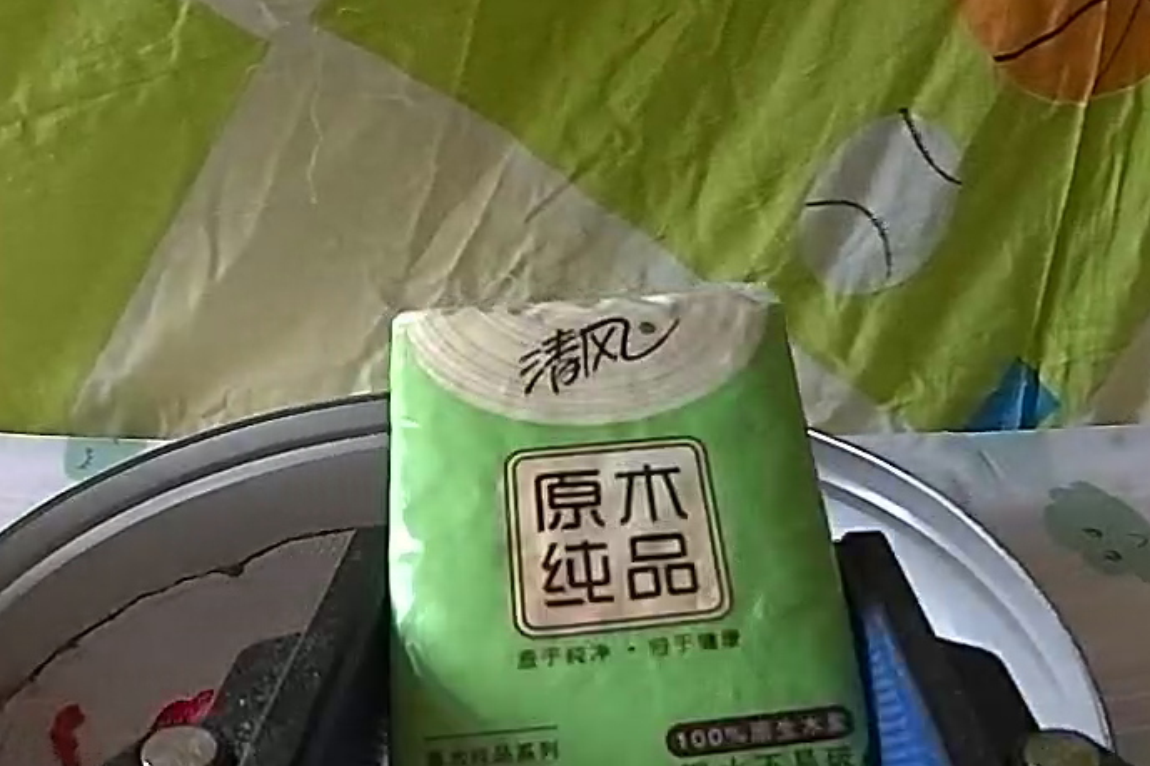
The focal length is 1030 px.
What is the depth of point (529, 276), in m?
0.39
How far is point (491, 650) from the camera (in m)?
0.10
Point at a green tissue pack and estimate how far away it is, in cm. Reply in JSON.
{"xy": [623, 673], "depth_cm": 9.4}
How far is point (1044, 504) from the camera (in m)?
0.35
